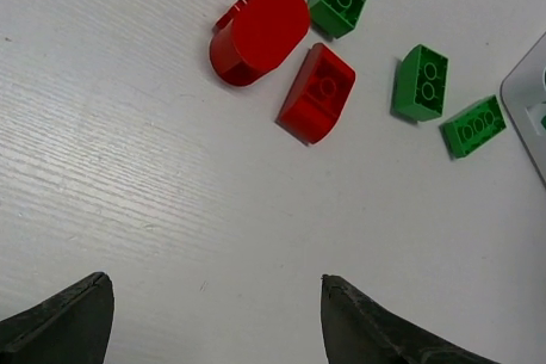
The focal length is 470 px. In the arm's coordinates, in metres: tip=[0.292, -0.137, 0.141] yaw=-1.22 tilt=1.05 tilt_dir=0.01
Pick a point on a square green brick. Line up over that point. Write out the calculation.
Square green brick: pixel (422, 73)
Where the gripper would land: (111, 277)
Offset right in the picture ≈ 0.222 m
Offset up in the picture ≈ 0.150 m
Picture right, in the arm's axes = (cos(yaw), sin(yaw)) = (cos(-1.22), sin(-1.22)) = (0.344, -0.939)
Picture up, in the arm's axes = (-sin(yaw), cos(yaw)) = (0.939, 0.344)
Move = offset right * picture right + offset up * picture up = 0.222 * (0.344, -0.939) + 0.150 * (0.939, 0.344) = (0.217, -0.157) m
Goal = tip + move = (0.292, -0.137) + (0.217, -0.157) = (0.509, -0.294) m
Length of the move = sqrt(0.217^2 + (-0.157)^2) = 0.268 m
Lined up to begin with (within 0.02 m)? 0.268 >= 0.02, so no
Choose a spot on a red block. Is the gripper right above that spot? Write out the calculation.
Red block: pixel (321, 87)
Where the gripper would land: (111, 277)
Offset right in the picture ≈ 0.127 m
Offset up in the picture ≈ 0.122 m
Picture right, in the arm's axes = (cos(yaw), sin(yaw)) = (cos(-1.22), sin(-1.22)) = (0.344, -0.939)
Picture up, in the arm's axes = (-sin(yaw), cos(yaw)) = (0.939, 0.344)
Move = offset right * picture right + offset up * picture up = 0.127 * (0.344, -0.939) + 0.122 * (0.939, 0.344) = (0.158, -0.077) m
Goal = tip + move = (0.292, -0.137) + (0.158, -0.077) = (0.450, -0.214) m
Length of the move = sqrt(0.158^2 + (-0.077)^2) = 0.176 m
Lined up (within 0.02 m)? 0.176 >= 0.02, so no
